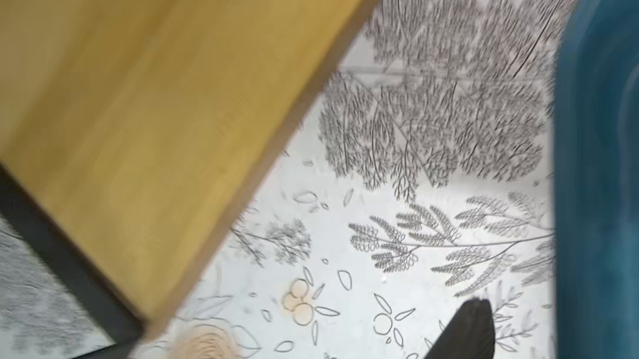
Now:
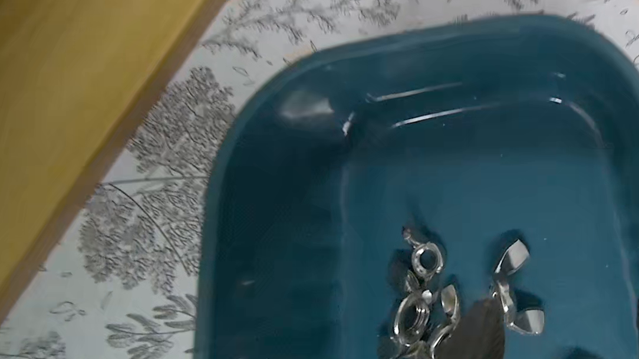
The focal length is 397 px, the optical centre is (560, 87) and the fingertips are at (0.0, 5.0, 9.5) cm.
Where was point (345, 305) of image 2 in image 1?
[628, 254]
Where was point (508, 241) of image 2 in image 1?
out of view
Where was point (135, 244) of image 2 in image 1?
[375, 142]
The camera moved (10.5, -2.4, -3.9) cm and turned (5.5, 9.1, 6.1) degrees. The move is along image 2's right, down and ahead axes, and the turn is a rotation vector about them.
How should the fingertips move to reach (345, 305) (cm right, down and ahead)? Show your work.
Match in image 1: (628, 254)
Lens distortion: small
Without the rotation = (628, 254) rotated by (-5.5, -9.1, -6.1) degrees = (586, 292)
Disparity in x = 586 − 345 = 241 px
Pixels from centre = 586 − 560 = 26 px
Depth = (focal length × move right − pixels from centre × move ahead) / disparity = (397 × 10.5 − 26 × (-3.9)) / 241 = (4168.5 − (-101.4)) / 241 = 4269.9 / 241 = 17.7 cm
Right of the camera ≈ -9.6 cm
Down from the camera ≈ 9.1 cm
From the fingertips = (right, down, depth) − fingertips = (-9.6, 9.1, 17.7) − (0.0, 5.0, 9.5) = (-9.6, 4.1, 8.2) cm
Is that point where the fingertips would close? no
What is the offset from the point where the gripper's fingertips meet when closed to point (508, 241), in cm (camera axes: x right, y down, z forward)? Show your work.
Match in image 1: out of view, so can't triangulate
Depth ≈ 19.0 cm
Right of the camera ≈ -2.5 cm
Down from the camera ≈ 6.9 cm
From the fingertips = (right, down, depth) − fingertips = (-2.5, 6.9, 19.0) − (0.0, 5.0, 9.5) = (-2.5, 1.9, 9.5) cm
Is that point where the fingertips would close? no
